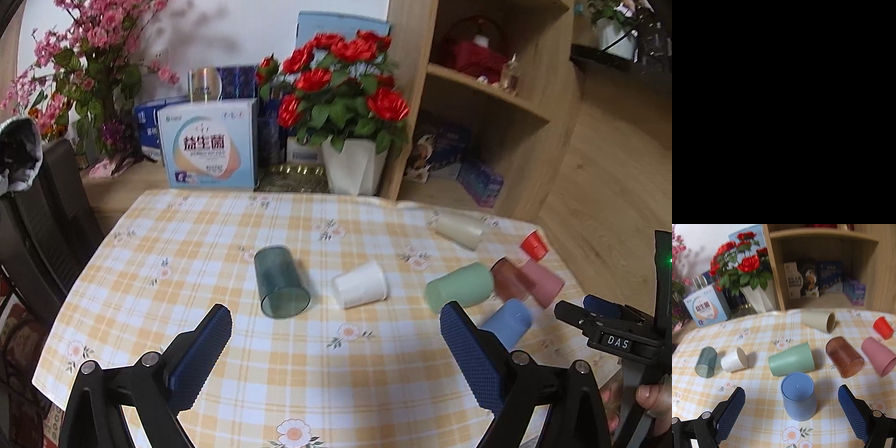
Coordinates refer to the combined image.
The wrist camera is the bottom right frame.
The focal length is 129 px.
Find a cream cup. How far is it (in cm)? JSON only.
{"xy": [820, 320], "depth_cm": 38.7}
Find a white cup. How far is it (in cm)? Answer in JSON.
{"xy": [734, 361], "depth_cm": 32.7}
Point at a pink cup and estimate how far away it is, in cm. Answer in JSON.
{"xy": [880, 356], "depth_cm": 26.3}
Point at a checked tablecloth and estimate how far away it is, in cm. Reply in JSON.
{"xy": [759, 424], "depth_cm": 25.3}
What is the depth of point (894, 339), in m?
0.359
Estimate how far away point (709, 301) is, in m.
0.572
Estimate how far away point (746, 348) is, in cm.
42.9
